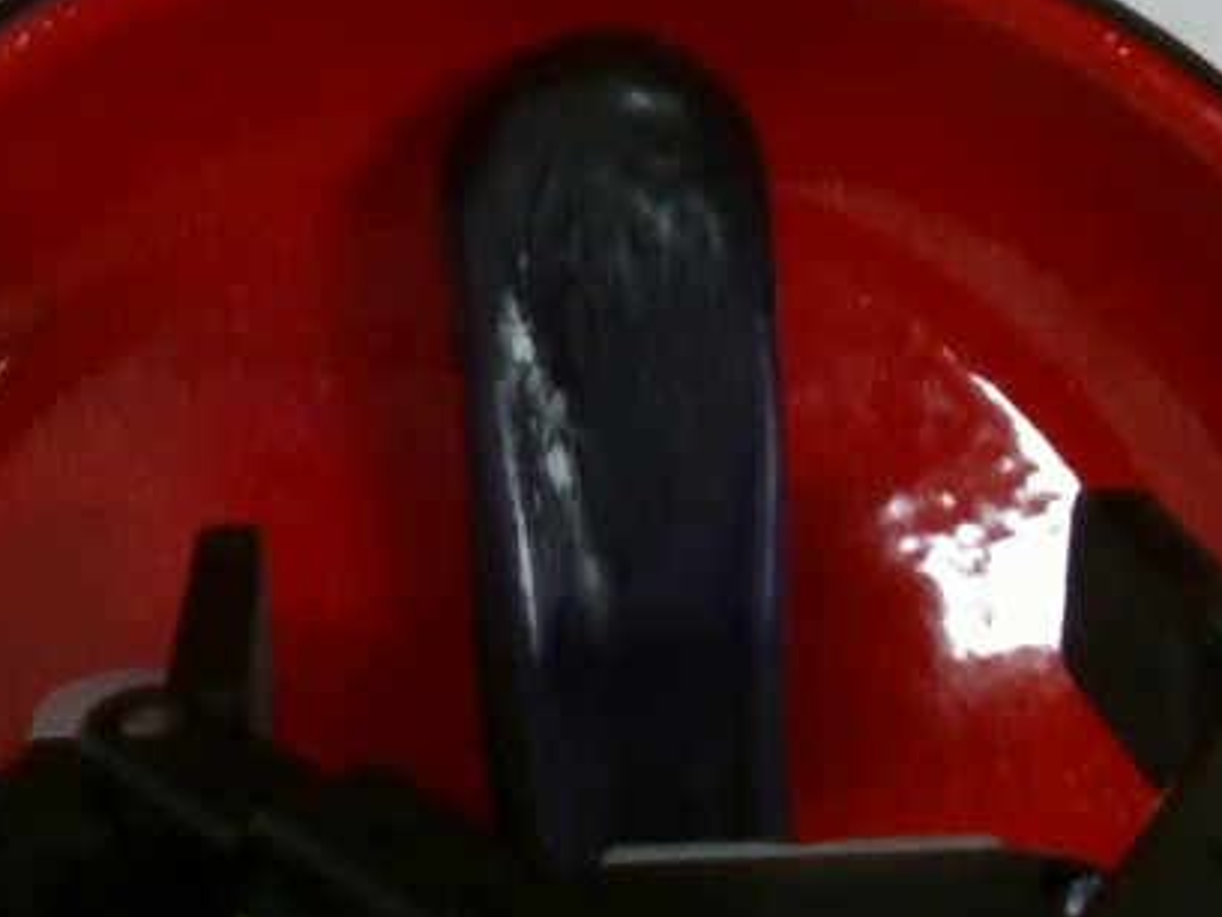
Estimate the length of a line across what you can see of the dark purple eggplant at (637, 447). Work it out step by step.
Physical size ≈ 3.4 cm
Opposite edges: (471, 459), (779, 437)
Size in pixels = √((779 − 471)² + (459 − 437)²) = 309 px
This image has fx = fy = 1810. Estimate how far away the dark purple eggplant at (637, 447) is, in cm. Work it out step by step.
Distance from the camera = focal length × physical size / size in pixels = 1810 × 3.4 / 309 = 19.9 cm
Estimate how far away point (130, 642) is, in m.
0.232
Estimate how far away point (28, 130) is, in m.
0.212
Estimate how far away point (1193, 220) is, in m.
0.208
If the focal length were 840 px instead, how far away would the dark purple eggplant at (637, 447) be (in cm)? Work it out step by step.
Distance from the camera = focal length × physical size / size in pixels = 840 × 3.4 / 309 = 9.2 cm
